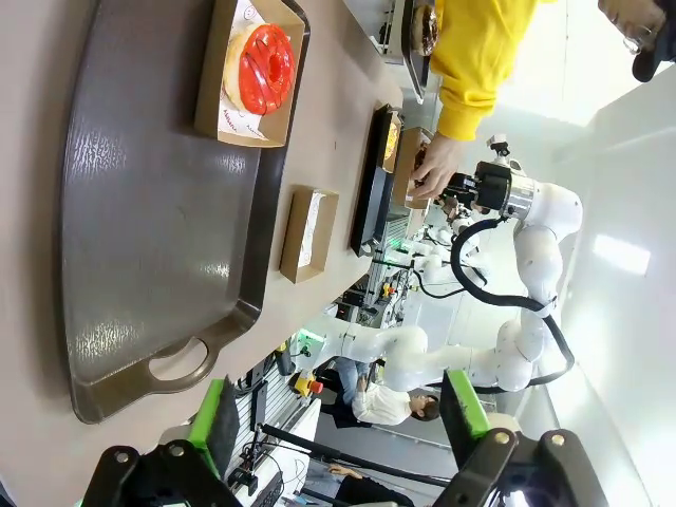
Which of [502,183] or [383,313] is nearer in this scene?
[502,183]

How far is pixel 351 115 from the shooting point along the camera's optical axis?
69.6 cm

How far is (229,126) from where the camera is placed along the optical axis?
0.34 meters

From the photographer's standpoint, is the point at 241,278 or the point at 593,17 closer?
the point at 241,278

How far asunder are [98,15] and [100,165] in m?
0.10

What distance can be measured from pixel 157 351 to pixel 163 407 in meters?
0.07

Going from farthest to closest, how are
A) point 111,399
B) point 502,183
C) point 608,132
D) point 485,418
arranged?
point 608,132
point 502,183
point 111,399
point 485,418

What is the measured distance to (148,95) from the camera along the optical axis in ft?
0.79

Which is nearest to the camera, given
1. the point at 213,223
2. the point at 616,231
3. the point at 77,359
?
the point at 77,359

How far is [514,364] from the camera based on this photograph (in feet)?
2.60

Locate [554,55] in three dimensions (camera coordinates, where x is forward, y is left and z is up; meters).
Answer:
(3.796, -2.723, 2.558)

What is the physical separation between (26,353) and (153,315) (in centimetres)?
13.3

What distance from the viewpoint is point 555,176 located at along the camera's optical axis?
168.67 inches

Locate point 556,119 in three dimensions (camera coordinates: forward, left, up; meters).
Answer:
(3.475, -2.355, 1.496)

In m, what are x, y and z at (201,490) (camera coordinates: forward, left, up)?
(0.078, 0.034, -0.057)

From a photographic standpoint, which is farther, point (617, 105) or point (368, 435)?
point (368, 435)

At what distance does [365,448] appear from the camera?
3708mm

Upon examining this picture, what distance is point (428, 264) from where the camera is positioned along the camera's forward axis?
9.081 ft

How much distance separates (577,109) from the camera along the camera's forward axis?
11.006 feet

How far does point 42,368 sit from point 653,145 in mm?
3172

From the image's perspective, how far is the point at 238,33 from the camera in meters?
0.30

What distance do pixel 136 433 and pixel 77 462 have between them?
8.0 centimetres

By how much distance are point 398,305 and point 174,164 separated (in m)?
2.81
